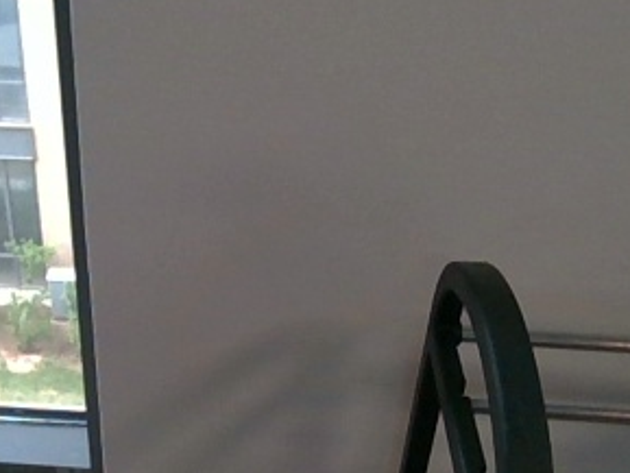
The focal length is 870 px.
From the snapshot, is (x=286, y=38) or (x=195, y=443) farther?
(x=195, y=443)

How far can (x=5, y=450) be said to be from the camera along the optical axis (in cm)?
101.3

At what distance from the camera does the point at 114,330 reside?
0.508 metres

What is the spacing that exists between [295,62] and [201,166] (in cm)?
7.4

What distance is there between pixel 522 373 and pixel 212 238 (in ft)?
0.692

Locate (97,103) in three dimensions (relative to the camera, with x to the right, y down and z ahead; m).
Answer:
(-0.110, -0.067, 0.437)

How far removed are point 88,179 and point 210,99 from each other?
8.0cm

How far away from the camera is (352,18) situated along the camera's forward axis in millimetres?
422

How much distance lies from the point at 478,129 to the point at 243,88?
0.119m

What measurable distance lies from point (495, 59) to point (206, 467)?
30.8 cm

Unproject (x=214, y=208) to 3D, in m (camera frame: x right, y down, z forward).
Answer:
(-0.055, -0.015, 0.472)

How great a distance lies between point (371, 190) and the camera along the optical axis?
0.469m

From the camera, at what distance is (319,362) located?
521 millimetres

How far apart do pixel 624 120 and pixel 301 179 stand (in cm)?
16.0

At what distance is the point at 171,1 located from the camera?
41.4cm

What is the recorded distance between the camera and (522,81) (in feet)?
1.454

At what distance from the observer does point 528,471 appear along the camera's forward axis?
297 mm

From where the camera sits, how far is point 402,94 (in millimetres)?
443

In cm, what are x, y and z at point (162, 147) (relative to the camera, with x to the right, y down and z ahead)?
(-7.9, -4.6, 45.3)
